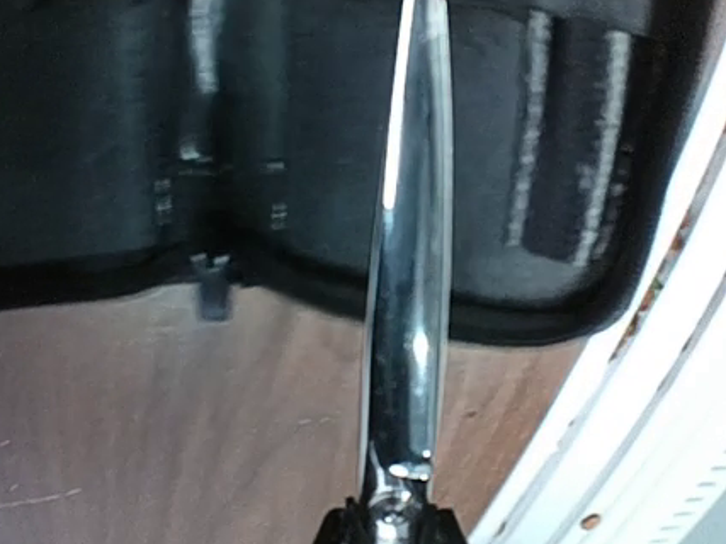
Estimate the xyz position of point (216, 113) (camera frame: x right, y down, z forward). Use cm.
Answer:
(-3.4, -3.6, 12.4)

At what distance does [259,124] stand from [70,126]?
0.045 metres

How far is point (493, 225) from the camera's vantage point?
0.469 ft

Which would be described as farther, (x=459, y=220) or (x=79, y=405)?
(x=79, y=405)

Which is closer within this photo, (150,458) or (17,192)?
(17,192)

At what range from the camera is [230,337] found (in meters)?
0.164

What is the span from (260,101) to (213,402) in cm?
9.8

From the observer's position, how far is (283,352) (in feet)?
0.551

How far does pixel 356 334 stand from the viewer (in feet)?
0.548

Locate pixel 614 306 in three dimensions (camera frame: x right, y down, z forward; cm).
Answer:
(7.6, 1.1, 16.1)

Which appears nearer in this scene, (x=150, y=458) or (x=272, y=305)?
(x=272, y=305)

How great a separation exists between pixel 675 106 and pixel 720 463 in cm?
18.4

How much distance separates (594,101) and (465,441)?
125mm

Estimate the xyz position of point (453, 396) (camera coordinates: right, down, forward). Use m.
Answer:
(0.029, 0.041, 0.184)

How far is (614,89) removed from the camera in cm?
12.2

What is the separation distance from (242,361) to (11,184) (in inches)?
3.29

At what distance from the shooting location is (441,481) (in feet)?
0.675

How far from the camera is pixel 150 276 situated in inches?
5.41

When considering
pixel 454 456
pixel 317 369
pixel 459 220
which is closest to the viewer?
pixel 459 220

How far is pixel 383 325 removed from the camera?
0.078 meters

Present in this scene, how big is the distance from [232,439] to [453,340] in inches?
3.21

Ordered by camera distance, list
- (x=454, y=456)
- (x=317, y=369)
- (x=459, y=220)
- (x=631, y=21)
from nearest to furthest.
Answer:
1. (x=631, y=21)
2. (x=459, y=220)
3. (x=317, y=369)
4. (x=454, y=456)

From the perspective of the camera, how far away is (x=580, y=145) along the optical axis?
12.8 cm
